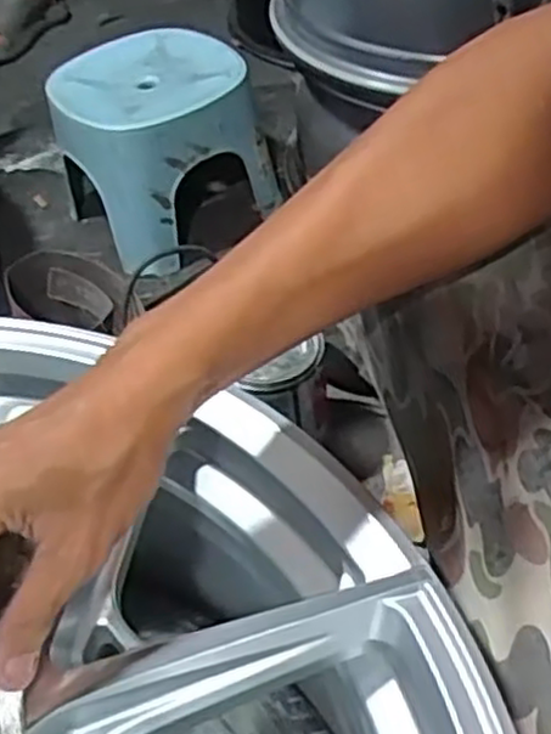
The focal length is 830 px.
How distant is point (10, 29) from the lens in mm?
1516

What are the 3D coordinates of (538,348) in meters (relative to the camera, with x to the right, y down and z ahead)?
(0.122, -0.009, 0.384)

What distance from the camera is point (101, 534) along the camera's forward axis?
1.122 feet

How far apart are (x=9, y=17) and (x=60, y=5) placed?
14.7 cm

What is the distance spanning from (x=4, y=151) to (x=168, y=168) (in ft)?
1.426

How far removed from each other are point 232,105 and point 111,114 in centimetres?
14.3

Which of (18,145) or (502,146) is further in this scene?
(18,145)

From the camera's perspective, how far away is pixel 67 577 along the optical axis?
344 millimetres

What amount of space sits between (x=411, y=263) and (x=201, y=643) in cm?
18.6

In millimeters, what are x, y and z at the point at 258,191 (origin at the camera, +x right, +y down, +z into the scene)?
(-22, -231, 1088)

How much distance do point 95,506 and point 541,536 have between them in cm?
20.1

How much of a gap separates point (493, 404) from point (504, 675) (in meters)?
0.124

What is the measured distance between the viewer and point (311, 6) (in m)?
0.939

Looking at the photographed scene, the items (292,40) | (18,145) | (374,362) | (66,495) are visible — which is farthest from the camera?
(18,145)

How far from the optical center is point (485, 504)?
0.383m

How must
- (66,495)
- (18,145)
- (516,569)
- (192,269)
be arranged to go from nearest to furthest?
1. (66,495)
2. (516,569)
3. (192,269)
4. (18,145)

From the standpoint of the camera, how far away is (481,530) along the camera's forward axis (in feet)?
1.253

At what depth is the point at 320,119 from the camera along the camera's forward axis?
1.074m

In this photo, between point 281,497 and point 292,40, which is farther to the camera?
point 292,40

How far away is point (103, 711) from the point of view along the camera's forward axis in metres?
0.362

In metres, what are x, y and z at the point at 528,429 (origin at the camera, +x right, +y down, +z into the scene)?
(0.117, 0.029, 0.385)

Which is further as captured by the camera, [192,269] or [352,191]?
[192,269]

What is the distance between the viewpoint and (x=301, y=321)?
359 mm
